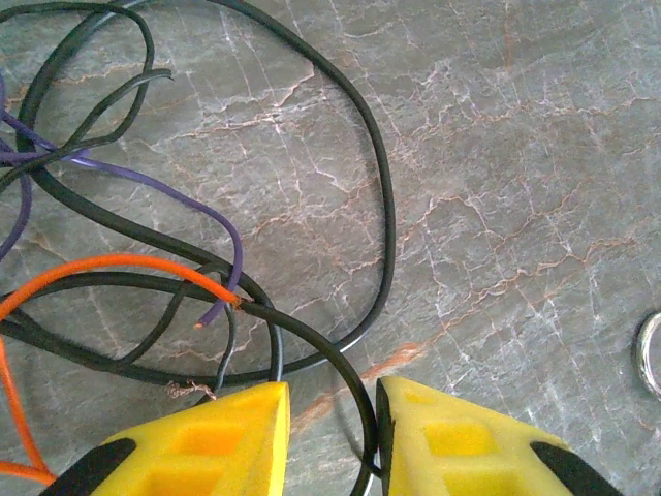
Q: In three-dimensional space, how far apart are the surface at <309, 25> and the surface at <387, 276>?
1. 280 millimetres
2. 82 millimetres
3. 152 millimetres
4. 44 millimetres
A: 2.
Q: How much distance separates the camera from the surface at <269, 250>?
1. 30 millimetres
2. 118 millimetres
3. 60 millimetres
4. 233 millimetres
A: 2.
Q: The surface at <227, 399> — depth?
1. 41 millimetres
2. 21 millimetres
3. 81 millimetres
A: 3.
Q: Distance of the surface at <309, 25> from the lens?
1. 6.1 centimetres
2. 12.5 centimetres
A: 2.
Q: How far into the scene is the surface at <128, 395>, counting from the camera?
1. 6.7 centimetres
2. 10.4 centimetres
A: 2.
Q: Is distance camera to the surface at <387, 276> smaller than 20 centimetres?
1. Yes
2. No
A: 1.
